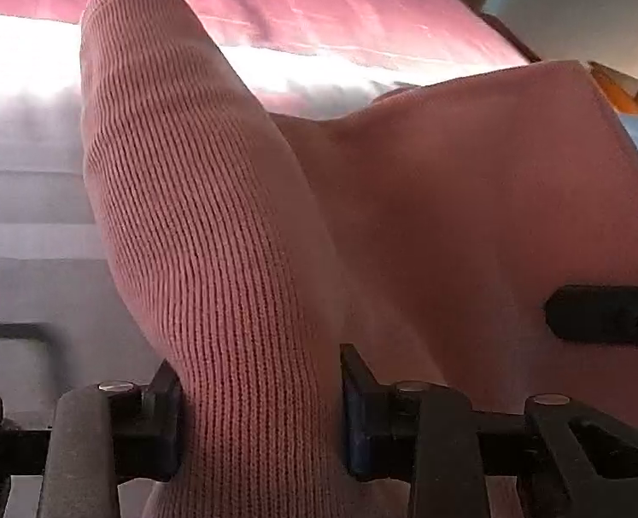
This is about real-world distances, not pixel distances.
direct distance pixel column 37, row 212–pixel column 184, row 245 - 7.2 inches
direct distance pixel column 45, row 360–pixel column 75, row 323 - 0.9 inches
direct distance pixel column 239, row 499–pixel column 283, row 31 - 42.4 inches
